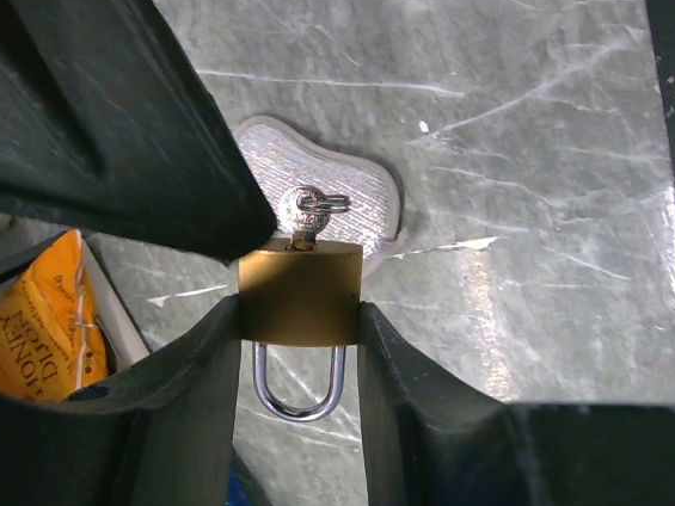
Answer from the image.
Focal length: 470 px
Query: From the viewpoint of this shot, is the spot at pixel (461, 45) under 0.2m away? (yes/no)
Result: no
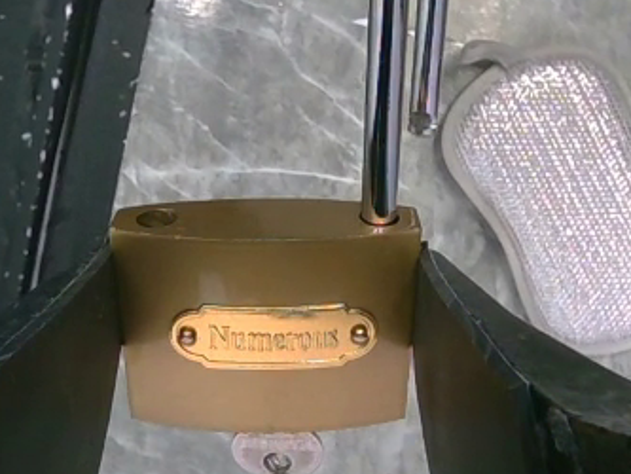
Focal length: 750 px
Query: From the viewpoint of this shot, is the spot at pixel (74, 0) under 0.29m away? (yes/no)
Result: no
